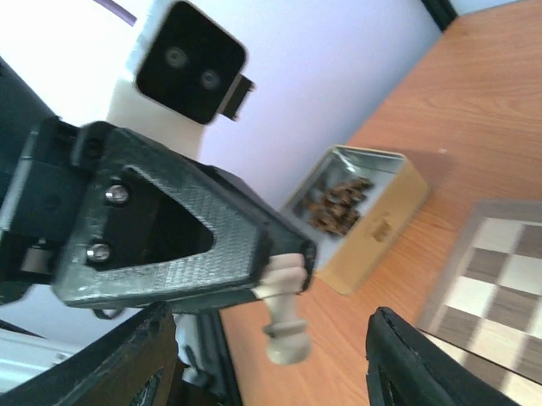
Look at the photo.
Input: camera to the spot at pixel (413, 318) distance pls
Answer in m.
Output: About 0.330 meters.
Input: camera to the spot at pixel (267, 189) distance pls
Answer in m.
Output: About 0.695 meters.
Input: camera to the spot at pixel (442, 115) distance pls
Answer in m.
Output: About 0.488 meters.
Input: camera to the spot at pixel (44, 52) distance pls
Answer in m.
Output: About 0.517 meters.
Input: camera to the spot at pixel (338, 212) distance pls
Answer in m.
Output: About 0.491 meters.
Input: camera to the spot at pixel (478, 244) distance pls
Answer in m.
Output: About 0.301 meters.
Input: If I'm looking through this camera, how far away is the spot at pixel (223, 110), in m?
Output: About 0.166 meters.
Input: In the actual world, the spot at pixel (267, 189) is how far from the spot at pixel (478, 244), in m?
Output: About 0.443 meters.
